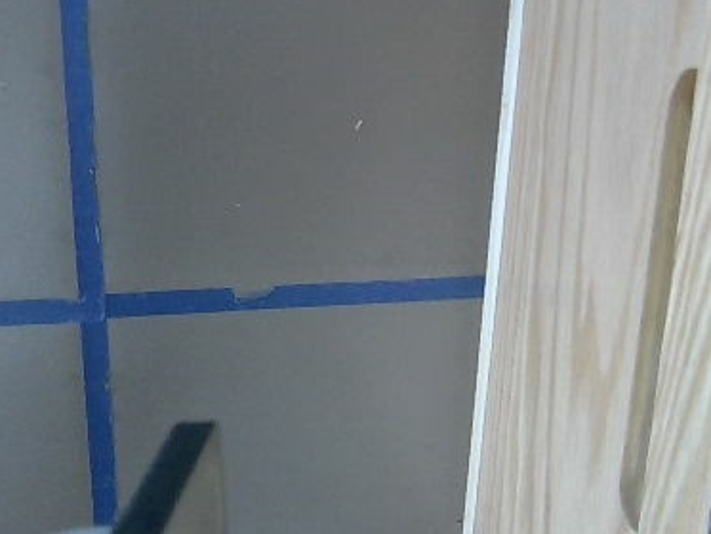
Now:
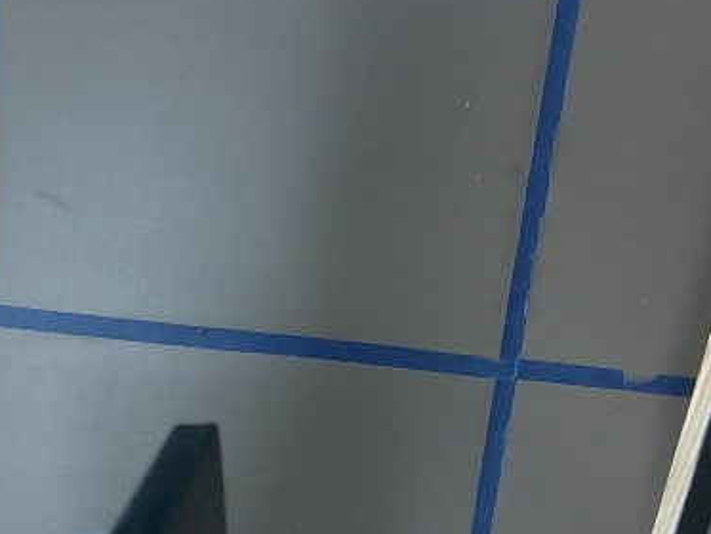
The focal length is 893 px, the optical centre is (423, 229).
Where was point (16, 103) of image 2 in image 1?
out of view
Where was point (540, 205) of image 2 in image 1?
[87, 108]
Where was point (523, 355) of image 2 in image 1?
[107, 289]
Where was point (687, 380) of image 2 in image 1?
[312, 287]
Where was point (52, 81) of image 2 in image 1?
out of view
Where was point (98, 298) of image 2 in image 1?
out of view
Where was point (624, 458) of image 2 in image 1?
[256, 389]
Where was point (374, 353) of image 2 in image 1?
out of view
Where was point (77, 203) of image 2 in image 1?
out of view
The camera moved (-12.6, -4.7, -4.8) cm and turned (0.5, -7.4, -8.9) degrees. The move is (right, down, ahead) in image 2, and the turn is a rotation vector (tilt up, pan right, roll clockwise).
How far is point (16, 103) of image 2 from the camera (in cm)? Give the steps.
Same point in image 1: out of view, so can't triangulate
Estimated depth ~ 37.5 cm
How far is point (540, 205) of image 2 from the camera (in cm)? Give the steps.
Same point in image 1: (87, 108)
Lens distortion: small
Without the rotation = (87, 108) rotated by (-0.5, 7.4, 8.9) degrees = (234, 80)
Disparity in x = 234 - 540 = -306 px
Pixels from centre = 234 - 423 = -189 px
Depth = (focal length * move right - pixels from centre * move ahead) / disparity = (893 * (-12.6) - (-189) * (-4.8)) / (-306) = (-11251.8 - 907.2) / (-306) = -12159 / (-306) = 39.7 cm
